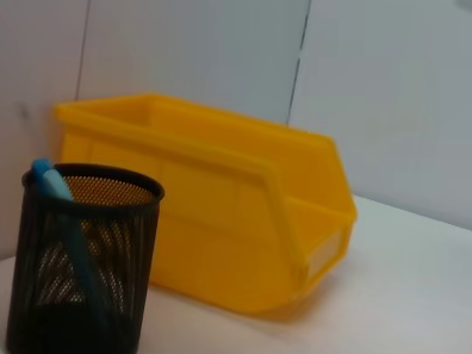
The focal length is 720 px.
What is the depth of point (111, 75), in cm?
62.1
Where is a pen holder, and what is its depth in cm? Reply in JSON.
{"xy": [72, 328], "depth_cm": 41.2}
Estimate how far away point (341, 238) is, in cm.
59.3
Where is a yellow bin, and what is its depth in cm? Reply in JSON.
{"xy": [258, 209], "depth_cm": 50.3}
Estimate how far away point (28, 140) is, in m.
0.550
